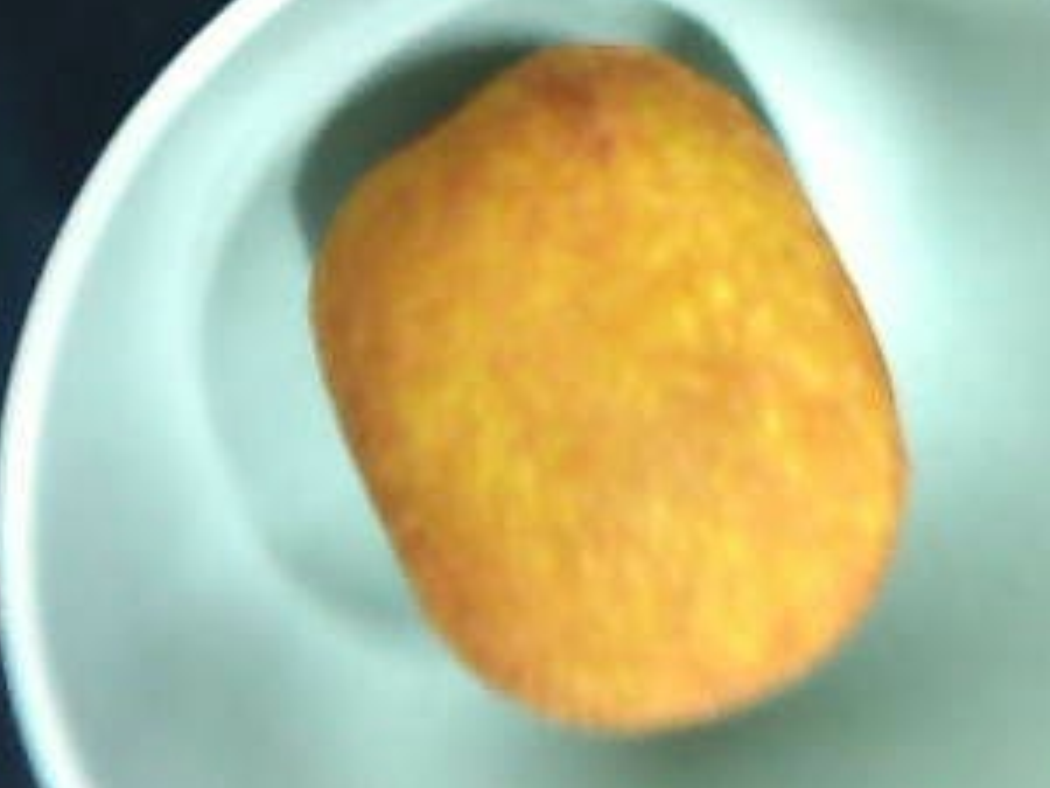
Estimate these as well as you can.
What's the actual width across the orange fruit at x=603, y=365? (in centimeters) roughly 5.4 centimeters
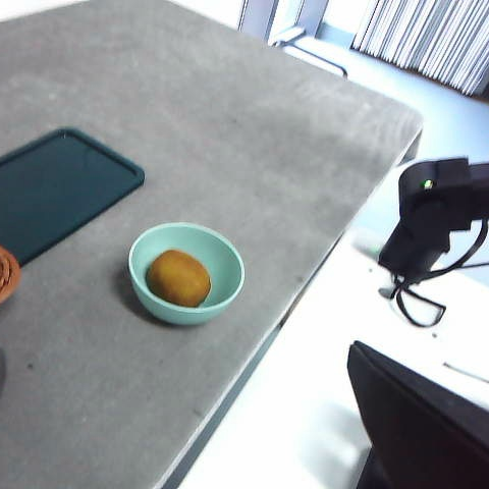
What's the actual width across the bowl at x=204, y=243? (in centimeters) roughly 11.9 centimeters
